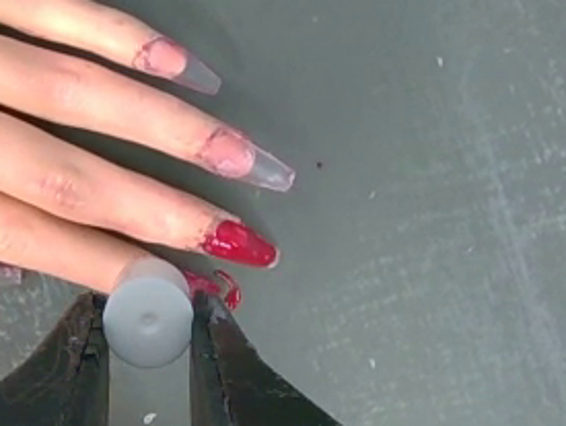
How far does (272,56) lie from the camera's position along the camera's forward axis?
20.8 cm

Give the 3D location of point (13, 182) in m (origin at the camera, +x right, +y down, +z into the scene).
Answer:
(-0.064, -0.007, 0.183)

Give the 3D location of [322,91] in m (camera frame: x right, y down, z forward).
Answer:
(0.009, -0.031, 0.210)

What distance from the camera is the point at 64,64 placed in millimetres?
183

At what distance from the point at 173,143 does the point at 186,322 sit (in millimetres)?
74

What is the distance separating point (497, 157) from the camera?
0.703 feet

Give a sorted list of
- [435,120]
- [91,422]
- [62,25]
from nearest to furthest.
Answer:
[91,422] → [62,25] → [435,120]

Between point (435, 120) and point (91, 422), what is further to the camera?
point (435, 120)

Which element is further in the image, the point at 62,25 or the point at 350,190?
the point at 350,190

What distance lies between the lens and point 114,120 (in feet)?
0.613

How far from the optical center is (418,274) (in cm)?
21.9

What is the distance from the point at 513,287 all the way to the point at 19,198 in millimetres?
128

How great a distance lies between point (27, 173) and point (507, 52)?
0.397 feet

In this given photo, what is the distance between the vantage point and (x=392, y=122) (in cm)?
21.2

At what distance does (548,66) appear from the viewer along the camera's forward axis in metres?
0.211

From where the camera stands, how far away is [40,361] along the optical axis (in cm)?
10.4

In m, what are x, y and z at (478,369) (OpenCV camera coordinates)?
(0.050, 0.041, 0.224)

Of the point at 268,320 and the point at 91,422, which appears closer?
the point at 91,422

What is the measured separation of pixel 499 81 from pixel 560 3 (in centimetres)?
2.3

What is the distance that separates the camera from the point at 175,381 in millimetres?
100

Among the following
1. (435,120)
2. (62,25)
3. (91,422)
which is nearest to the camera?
(91,422)

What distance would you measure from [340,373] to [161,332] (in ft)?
0.355

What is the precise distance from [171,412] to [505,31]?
0.498 feet
